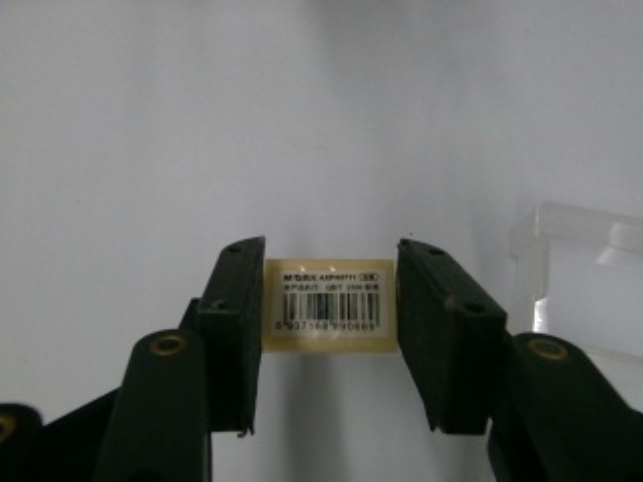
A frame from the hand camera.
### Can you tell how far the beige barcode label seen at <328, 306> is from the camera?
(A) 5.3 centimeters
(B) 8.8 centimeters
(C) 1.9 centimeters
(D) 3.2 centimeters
(B) 8.8 centimeters

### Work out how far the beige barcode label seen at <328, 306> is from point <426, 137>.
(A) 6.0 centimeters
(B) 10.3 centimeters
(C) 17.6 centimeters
(B) 10.3 centimeters

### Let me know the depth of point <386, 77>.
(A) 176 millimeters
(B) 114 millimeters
(A) 176 millimeters

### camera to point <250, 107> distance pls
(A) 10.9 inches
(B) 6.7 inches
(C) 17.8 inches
(B) 6.7 inches

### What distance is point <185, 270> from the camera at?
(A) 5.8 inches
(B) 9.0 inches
(A) 5.8 inches

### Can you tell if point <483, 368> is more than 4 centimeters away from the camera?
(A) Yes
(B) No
(A) Yes

